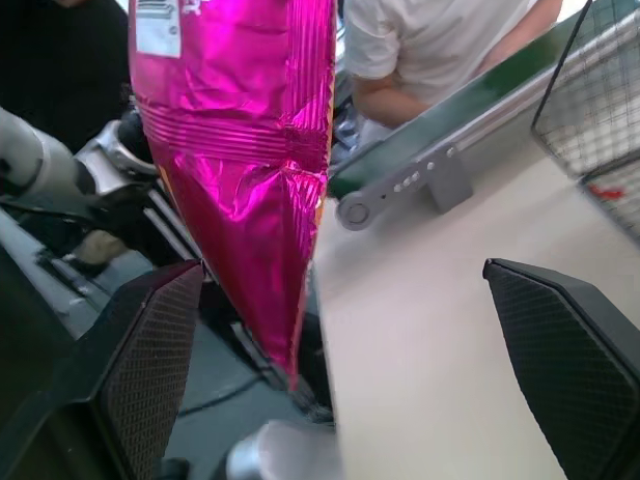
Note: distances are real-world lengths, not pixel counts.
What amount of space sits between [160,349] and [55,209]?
0.309 m

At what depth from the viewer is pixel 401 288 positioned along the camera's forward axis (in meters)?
0.391

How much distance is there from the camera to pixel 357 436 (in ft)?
0.980

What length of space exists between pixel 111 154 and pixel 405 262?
287mm

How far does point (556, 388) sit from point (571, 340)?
11mm

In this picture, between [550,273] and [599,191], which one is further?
[599,191]

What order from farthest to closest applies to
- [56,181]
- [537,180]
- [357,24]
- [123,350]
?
[357,24], [537,180], [56,181], [123,350]

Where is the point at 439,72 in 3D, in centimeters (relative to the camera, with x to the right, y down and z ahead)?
(24.9, -35.0, 85.2)

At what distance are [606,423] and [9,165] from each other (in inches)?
13.35

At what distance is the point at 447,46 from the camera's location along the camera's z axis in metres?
0.809

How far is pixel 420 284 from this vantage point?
38.0 centimetres

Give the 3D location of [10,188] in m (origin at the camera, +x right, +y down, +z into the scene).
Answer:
(-0.215, -0.036, 0.279)

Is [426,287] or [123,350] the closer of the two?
[123,350]

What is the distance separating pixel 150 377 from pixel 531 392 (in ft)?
0.246

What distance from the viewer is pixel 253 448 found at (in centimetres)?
37.9

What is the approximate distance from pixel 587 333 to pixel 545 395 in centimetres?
2.0

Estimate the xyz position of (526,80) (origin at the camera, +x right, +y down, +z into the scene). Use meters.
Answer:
(0.206, -0.160, 0.408)

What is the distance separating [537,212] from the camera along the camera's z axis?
368 mm

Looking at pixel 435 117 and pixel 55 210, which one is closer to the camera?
pixel 55 210

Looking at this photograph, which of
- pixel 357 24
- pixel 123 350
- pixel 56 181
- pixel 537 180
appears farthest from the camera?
pixel 357 24

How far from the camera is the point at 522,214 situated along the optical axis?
1.235 ft

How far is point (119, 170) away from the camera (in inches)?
13.54

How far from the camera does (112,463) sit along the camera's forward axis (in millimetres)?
60
